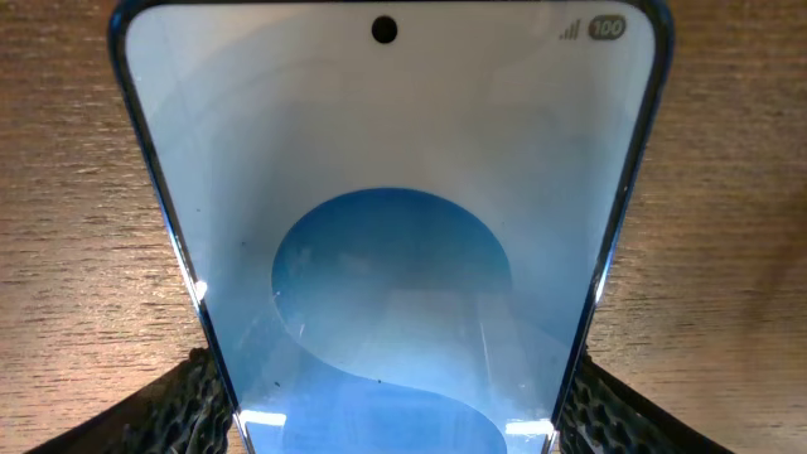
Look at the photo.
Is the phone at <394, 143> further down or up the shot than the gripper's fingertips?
up
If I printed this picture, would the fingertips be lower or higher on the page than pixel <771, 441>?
higher
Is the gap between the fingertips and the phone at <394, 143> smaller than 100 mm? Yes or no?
yes
